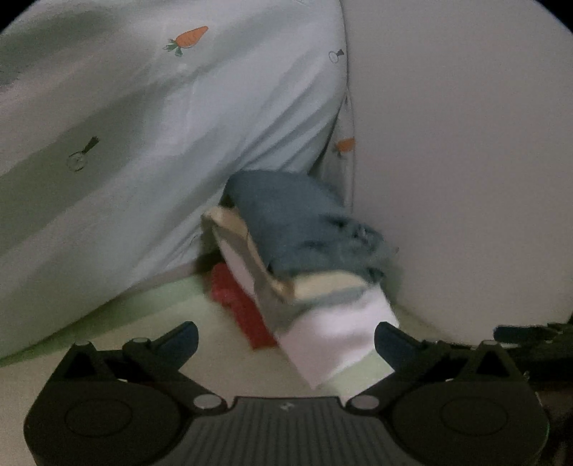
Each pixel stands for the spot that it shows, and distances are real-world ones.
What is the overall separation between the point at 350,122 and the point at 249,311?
1.364 ft

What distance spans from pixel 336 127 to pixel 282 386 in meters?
0.498

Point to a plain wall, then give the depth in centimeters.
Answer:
(466, 161), 34.7 centimeters

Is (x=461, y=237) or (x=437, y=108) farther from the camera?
(x=461, y=237)

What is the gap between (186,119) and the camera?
0.327 m

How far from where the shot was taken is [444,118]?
0.341 metres

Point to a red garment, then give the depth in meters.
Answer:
(240, 301), 0.461 meters

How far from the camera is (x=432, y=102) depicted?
0.344 meters

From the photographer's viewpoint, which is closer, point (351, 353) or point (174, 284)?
point (351, 353)

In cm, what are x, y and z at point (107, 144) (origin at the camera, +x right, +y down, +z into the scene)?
(-24.3, -15.8, 26.6)

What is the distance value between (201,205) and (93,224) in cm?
19.6

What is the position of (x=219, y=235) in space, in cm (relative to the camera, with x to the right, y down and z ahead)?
(-11.8, -4.7, 43.4)

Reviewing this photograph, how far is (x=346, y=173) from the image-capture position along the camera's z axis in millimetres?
531

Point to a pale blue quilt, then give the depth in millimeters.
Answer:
[143, 143], 304 millimeters

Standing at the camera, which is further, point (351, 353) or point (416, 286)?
point (416, 286)

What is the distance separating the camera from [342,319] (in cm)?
42.2

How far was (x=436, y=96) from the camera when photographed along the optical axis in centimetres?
33.4

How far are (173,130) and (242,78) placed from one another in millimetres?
139

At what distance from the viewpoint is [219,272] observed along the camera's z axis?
1.643 feet

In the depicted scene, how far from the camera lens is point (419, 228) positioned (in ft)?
1.517
